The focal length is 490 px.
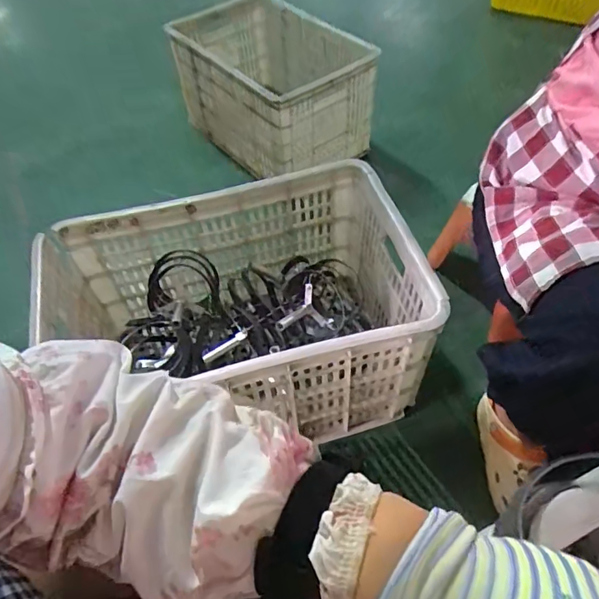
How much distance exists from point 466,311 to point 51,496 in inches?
35.62

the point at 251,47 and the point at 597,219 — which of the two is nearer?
the point at 597,219

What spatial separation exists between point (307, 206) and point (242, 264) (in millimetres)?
160

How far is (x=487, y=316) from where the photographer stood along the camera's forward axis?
0.987m

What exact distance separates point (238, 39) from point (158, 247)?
71.9 cm

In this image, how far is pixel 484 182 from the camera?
654mm

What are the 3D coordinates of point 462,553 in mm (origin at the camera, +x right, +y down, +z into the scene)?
(76, 119, 228)

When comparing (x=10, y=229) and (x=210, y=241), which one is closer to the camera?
(x=210, y=241)

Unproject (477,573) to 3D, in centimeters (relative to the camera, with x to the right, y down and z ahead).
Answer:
(8.0, 12.4, 22.1)

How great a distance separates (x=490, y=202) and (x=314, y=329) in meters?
0.328

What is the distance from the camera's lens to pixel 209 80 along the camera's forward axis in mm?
1132

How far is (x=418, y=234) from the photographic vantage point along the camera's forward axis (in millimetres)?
1348

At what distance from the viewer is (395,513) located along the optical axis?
9.67 inches

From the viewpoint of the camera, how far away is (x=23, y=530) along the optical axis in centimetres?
24.5

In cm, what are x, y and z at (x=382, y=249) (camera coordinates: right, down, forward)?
(13.6, -8.2, 79.8)

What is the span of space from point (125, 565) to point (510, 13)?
6.962 ft

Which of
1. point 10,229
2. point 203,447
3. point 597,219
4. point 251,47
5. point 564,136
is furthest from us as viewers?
point 10,229

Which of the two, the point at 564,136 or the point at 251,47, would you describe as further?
the point at 251,47

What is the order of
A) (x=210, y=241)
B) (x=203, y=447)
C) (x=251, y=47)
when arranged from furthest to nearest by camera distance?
1. (x=251, y=47)
2. (x=210, y=241)
3. (x=203, y=447)

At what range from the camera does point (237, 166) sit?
4.972ft

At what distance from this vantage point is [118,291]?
88.4 centimetres

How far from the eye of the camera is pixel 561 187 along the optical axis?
1.925 feet

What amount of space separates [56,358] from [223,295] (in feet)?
2.258
